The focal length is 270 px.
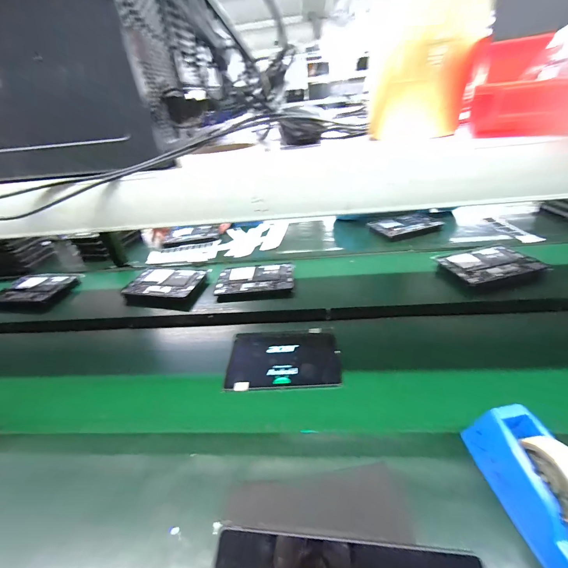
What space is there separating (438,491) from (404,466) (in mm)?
50

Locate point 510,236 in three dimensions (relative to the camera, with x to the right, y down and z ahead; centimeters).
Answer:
(83.8, -17.6, 100.7)

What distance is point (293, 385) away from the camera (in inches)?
23.21

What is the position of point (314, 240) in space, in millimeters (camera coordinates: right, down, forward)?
(135, -190, 1204)

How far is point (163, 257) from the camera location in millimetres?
1167

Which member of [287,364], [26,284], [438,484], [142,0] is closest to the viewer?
[142,0]

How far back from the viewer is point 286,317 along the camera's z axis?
757 millimetres

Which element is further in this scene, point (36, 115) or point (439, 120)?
point (36, 115)

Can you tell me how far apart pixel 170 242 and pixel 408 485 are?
1232 millimetres

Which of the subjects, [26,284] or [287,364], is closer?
[287,364]

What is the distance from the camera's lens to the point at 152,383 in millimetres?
666

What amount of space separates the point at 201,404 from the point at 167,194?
539mm

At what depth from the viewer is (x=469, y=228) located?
111.9 centimetres

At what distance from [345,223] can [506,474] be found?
106.9 cm

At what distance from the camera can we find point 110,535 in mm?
413

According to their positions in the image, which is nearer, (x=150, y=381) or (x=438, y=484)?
(x=438, y=484)

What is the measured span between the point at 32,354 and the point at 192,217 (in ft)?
4.136

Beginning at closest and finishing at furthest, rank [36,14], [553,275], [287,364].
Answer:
1. [36,14]
2. [287,364]
3. [553,275]

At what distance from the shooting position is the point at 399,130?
28.2 cm

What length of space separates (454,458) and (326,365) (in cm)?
26.7

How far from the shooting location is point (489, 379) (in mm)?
568

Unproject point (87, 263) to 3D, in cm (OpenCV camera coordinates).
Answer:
(-92.3, -9.8, 127.9)

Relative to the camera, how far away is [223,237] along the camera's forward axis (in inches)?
49.95
